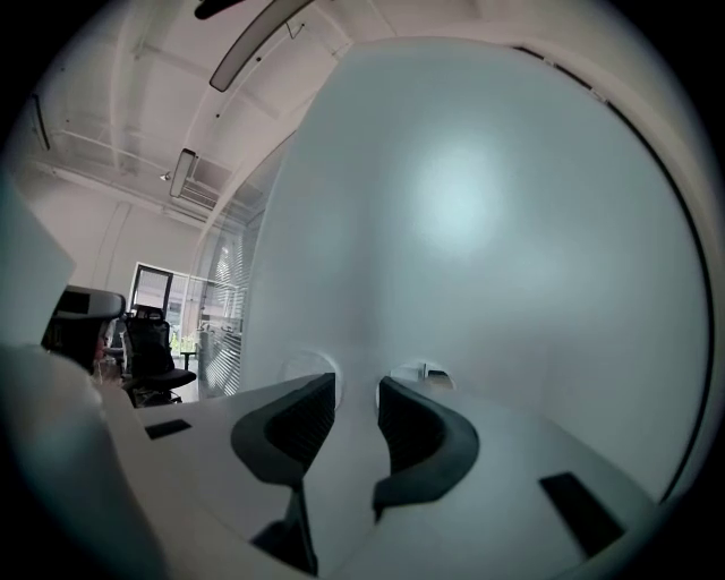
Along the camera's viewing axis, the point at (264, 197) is 902 millimeters out.
